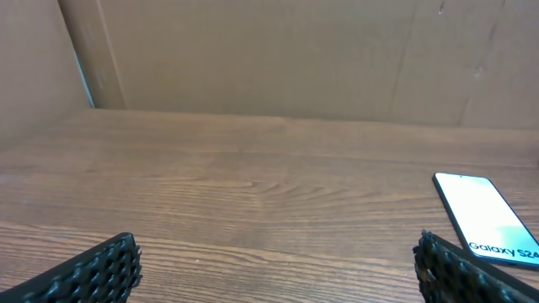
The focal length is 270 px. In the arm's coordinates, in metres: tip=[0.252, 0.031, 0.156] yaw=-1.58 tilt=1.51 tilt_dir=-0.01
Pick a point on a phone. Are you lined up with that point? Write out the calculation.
Phone: at (497, 238)
Going straight down, the gripper lands: below the image
Gap right in the image ~ 0.255 m
Gap up in the image ~ 0.150 m
Image right, in the arm's axes = (cos(yaw), sin(yaw)) = (cos(-1.58), sin(-1.58)) = (-0.009, -1.000)
Image up, in the arm's axes = (-sin(yaw), cos(yaw)) = (1.000, -0.009)
Move = gap right * image right + gap up * image up = 0.255 * (-0.009, -1.000) + 0.150 * (1.000, -0.009) = (0.148, -0.256) m
New position = tip + move = (0.252, 0.031) + (0.148, -0.256) = (0.400, -0.225) m
Length of the move = sqrt(0.148**2 + (-0.256)**2) = 0.296 m
Lined up (within 0.02 m)? 0.296 >= 0.02, so no
